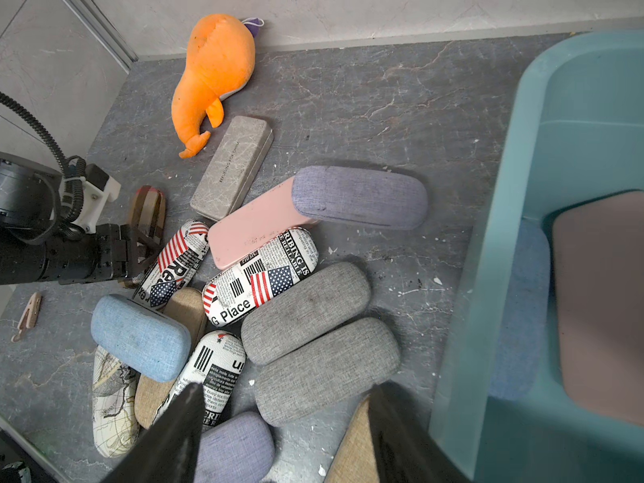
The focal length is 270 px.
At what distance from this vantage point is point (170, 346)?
11.20 inches

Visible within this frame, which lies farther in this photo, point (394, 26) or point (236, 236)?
point (394, 26)

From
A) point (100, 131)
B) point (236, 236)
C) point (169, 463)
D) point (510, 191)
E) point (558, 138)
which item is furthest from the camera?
point (100, 131)

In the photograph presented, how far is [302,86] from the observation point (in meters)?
0.460

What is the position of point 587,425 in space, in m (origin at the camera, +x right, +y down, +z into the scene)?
(0.221, 0.145, 0.259)

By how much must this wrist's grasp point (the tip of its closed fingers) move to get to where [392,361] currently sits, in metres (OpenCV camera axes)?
(0.078, 0.059, 0.181)

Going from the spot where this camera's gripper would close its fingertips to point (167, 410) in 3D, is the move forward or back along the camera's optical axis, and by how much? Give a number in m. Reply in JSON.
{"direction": "back", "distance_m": 0.021}

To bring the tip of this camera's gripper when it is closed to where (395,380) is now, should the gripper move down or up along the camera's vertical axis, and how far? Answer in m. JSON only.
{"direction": "down", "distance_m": 0.085}

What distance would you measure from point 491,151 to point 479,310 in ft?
0.916

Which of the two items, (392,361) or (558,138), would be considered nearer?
(558,138)

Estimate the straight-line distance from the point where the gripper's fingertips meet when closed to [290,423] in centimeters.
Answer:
24.7

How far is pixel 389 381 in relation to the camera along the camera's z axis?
0.969 feet

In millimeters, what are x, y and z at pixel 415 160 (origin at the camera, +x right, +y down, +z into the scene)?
(119, -99, 372)

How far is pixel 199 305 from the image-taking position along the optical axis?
0.338 metres

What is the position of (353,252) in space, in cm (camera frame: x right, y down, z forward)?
(3.7, 1.3, 34.9)

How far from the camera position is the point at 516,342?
0.842ft

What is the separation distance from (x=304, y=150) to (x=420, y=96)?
177mm

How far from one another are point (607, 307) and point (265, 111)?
466 mm

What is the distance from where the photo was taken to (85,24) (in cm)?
54.6

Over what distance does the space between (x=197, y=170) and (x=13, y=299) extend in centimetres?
43.3

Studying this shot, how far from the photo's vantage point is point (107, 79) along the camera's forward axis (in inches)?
23.96

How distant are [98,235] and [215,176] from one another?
0.169 metres

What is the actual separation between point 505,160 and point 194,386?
189mm

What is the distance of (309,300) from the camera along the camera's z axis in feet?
0.997

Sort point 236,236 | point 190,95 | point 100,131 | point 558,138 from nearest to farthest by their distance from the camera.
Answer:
point 558,138
point 236,236
point 190,95
point 100,131

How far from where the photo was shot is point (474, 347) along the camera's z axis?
142 mm
